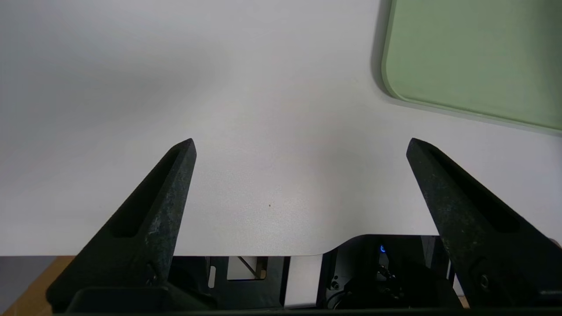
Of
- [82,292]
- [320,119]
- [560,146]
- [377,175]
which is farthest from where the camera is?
[560,146]

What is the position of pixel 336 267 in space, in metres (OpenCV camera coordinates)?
(0.091, 0.175, 0.443)

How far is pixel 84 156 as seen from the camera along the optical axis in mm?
227

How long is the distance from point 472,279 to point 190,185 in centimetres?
21.8

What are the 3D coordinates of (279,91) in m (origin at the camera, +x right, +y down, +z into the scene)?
(0.001, -0.059, 0.262)

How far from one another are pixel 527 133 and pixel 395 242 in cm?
22.3

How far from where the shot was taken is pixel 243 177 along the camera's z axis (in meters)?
0.264

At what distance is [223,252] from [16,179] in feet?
0.574

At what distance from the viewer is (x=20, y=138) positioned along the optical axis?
214mm

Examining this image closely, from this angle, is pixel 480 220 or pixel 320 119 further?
pixel 320 119

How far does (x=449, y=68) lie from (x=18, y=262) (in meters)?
0.445

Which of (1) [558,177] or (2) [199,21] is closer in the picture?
(2) [199,21]

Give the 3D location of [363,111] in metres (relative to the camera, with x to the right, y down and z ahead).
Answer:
(0.086, -0.045, 0.287)

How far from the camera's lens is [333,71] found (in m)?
0.273

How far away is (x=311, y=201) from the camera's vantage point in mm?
286

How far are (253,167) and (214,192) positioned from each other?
43mm

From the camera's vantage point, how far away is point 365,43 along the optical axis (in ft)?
0.910

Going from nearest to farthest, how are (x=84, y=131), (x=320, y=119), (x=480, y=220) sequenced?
1. (x=480, y=220)
2. (x=84, y=131)
3. (x=320, y=119)

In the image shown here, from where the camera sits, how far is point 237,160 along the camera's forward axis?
260 millimetres

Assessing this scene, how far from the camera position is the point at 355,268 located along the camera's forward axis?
45.6 centimetres

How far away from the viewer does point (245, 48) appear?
24.8 cm

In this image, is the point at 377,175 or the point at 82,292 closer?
the point at 82,292

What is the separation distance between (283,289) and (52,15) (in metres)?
0.404
